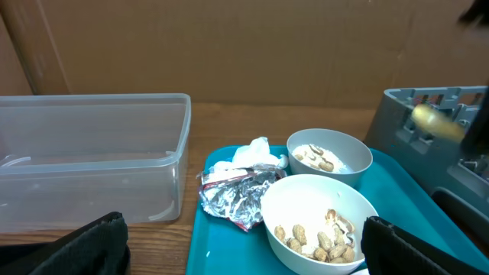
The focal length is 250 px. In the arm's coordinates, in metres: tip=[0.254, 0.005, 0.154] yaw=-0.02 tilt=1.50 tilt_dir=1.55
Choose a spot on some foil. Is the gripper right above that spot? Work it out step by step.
Foil: at (231, 194)
Going straight down, the gripper lands: below the picture
Error right in the picture ≈ -0.011 m
Error up in the picture ≈ 0.163 m
Picture right, in the arm's axes = (cos(yaw), sin(yaw)) = (cos(-0.02), sin(-0.02)) = (1.000, -0.020)
Picture up, in the arm's axes = (-sin(yaw), cos(yaw)) = (0.020, 1.000)
Move = error right · picture right + error up · picture up = -0.011 · (1.000, -0.020) + 0.163 · (0.020, 1.000) = (-0.008, 0.163) m
Goal = tip + move = (0.254, 0.005) + (-0.008, 0.163) = (0.246, 0.168) m
Distance to move = √((-0.008)² + 0.163²) = 0.163 m
Lined up (within 0.02 m)? 0.163 ≥ 0.02, so no
